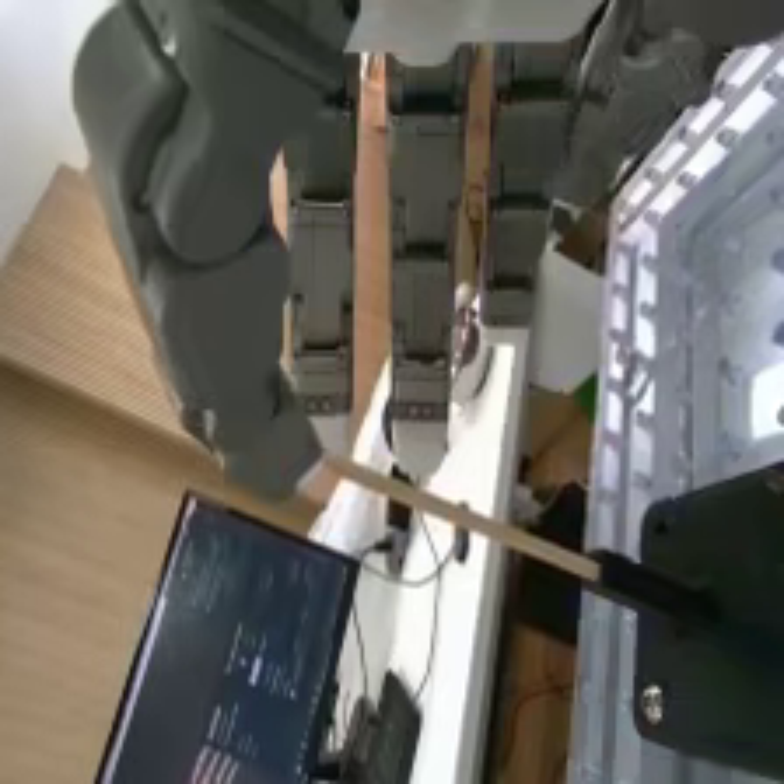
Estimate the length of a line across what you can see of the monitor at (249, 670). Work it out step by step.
Actual size ≈ 32.4 cm
Endpoints: (144, 638), (331, 696)
Size in pixels = sqrt((331 - 144)^2 + (696 - 638)^2) = 196 px
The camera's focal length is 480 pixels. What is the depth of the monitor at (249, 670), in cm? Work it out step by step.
Distance from the camera = focal length * actual size / size in pixels = 480 * 32.4 / 196 = 79.3 cm
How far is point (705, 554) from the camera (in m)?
0.171
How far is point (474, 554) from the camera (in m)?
0.579
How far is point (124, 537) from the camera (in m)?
2.344
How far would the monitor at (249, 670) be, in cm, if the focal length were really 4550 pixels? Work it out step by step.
Distance from the camera = focal length * actual size / size in pixels = 4550 * 32.4 / 196 = 752.1 cm
